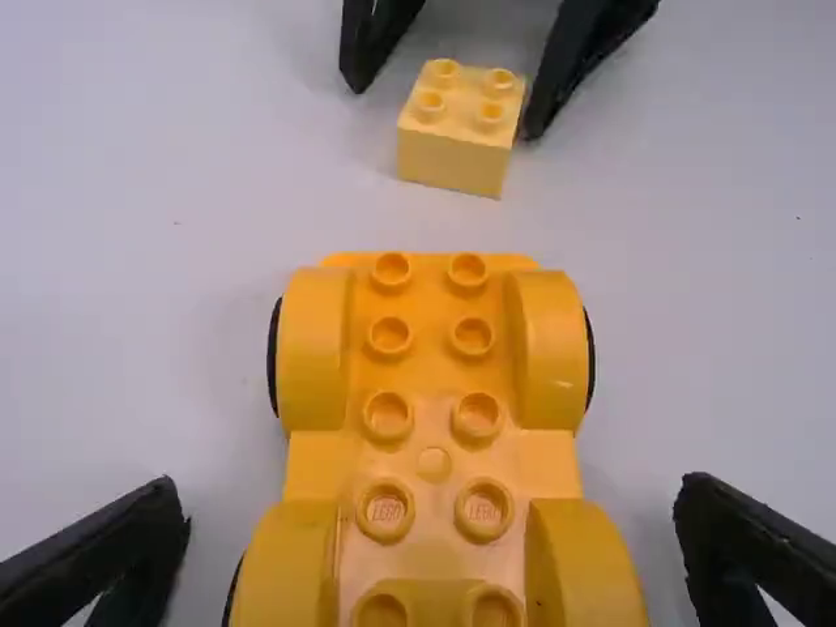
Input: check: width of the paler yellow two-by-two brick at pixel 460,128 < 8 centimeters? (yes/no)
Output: Yes.
